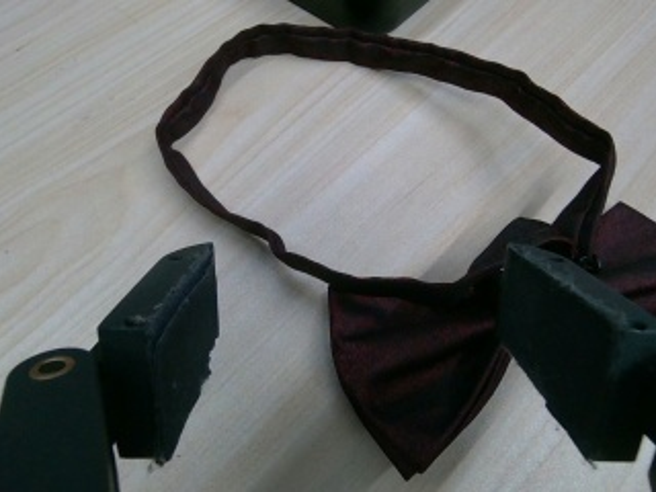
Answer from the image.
**Question:** From this vantage point, how far off is the surface at 308,421? Give it in centimetres.
**Answer:** Looks like 13.1 cm.

**Question:** From this vantage point, how far off is the surface at 394,140? Give it in centimetres.
**Answer:** Looks like 17.7 cm.

**Question:** From this vantage point, how far off is the surface at 609,439? Give it in centimetres.
**Answer:** Looks like 6.9 cm.

